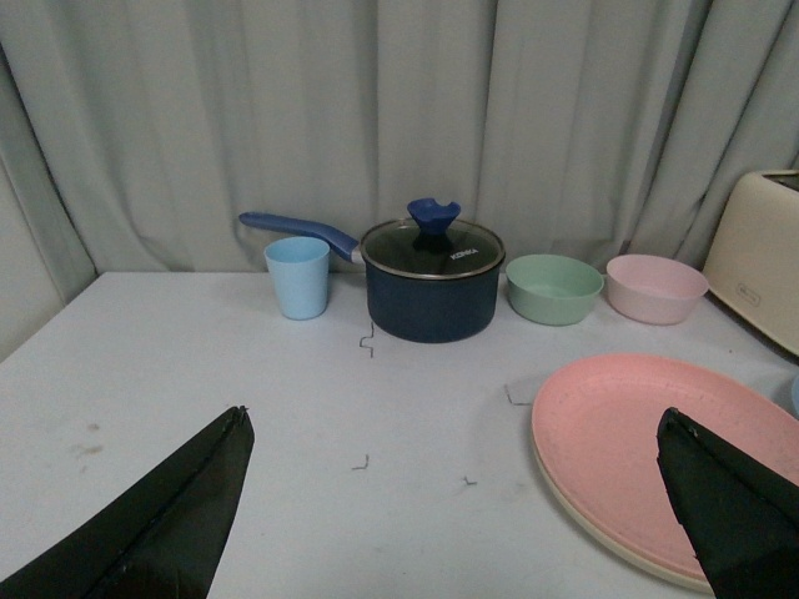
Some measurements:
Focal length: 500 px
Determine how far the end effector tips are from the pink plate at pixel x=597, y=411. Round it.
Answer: 40 centimetres.
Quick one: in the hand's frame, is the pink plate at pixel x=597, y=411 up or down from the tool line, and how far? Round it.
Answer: Down by 24 centimetres.
